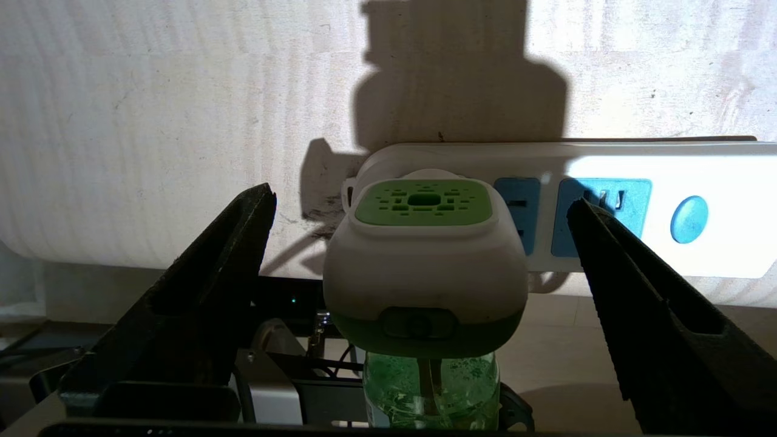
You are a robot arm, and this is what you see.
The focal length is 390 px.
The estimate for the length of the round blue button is 19mm.
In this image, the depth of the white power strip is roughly 144mm.
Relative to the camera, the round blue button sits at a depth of 150mm.
